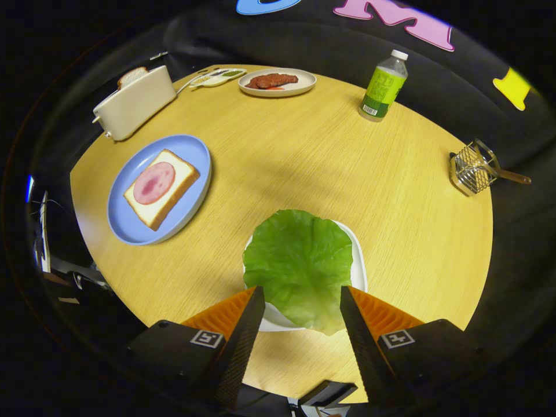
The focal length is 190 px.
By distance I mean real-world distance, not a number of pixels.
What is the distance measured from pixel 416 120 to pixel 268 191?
0.432 metres

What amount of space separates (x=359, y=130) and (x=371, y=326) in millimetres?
359

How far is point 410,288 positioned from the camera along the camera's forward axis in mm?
179

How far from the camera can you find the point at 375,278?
194 millimetres

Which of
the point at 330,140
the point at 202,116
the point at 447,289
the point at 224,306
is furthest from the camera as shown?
the point at 202,116

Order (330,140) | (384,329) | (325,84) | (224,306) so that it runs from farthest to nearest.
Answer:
(325,84) → (330,140) → (224,306) → (384,329)

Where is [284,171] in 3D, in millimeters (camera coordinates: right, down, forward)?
(9, -63, 276)

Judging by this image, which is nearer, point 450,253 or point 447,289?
point 447,289

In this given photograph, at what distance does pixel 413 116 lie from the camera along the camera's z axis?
346mm

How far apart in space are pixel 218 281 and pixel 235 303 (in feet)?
0.363

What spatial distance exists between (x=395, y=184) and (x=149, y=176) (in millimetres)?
380

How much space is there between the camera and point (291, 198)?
0.255 meters

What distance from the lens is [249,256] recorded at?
7.14 inches

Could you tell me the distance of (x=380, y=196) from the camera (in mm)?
244

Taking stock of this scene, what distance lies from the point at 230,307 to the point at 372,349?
9.1cm

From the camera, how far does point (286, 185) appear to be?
0.265m

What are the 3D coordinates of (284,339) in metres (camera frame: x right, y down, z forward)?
(0.000, 0.180, 0.177)

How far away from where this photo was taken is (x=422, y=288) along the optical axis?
176 millimetres

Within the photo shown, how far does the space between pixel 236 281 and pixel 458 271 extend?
32.9 centimetres

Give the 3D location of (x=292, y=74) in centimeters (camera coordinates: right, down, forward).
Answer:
(1.9, -44.9, 41.8)

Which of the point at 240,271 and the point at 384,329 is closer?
the point at 384,329

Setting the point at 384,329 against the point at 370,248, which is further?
the point at 370,248

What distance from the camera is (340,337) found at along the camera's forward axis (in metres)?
0.168
